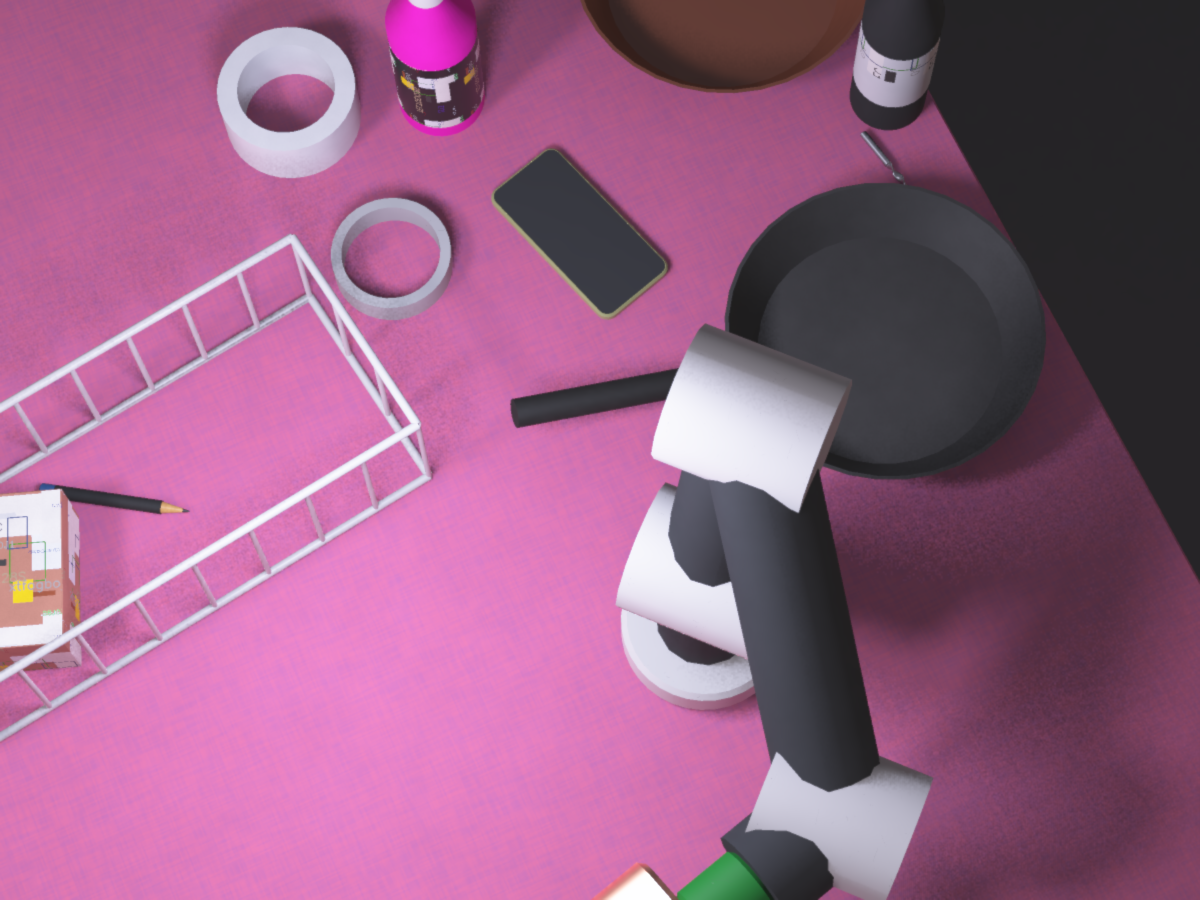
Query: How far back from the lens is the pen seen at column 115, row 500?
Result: 1.93 meters.
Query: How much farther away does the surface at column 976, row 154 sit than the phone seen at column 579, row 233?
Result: 0.88 meters.
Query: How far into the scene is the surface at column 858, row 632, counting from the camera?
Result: 1.91 meters.
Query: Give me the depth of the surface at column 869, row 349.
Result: 1.98 meters.
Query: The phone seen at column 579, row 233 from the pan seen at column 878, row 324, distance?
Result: 0.24 meters.
